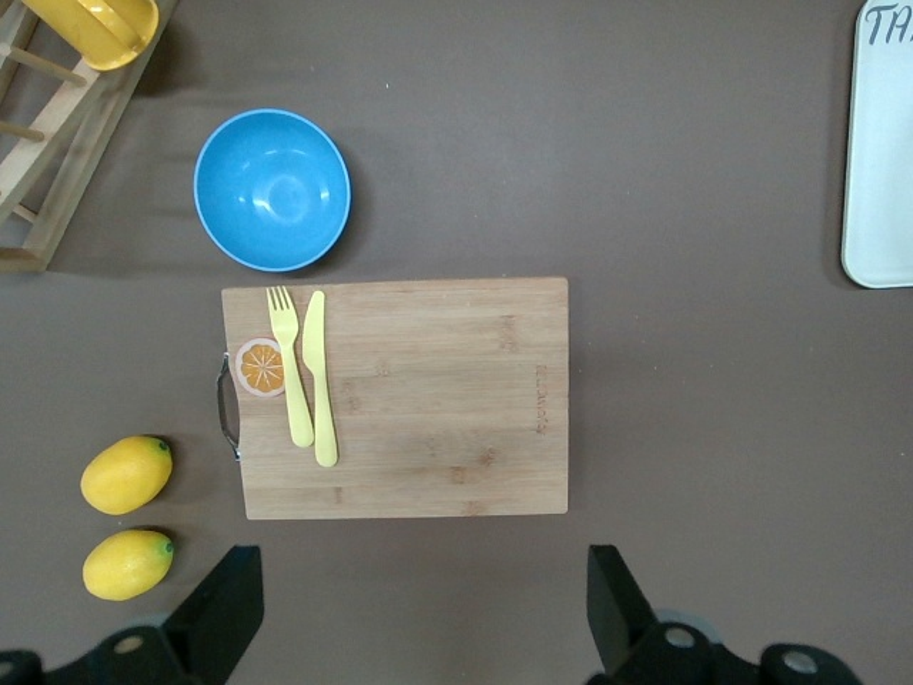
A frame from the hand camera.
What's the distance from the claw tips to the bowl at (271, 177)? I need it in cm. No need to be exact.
About 43 centimetres.
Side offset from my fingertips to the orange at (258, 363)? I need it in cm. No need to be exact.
Left 19 centimetres.
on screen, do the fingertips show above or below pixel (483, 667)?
Above.
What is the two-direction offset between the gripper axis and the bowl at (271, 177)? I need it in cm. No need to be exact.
Left 16 centimetres, up 19 centimetres.
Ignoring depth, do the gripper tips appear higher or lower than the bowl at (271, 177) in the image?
Lower.
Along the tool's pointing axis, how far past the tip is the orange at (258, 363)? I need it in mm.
About 370 millimetres.
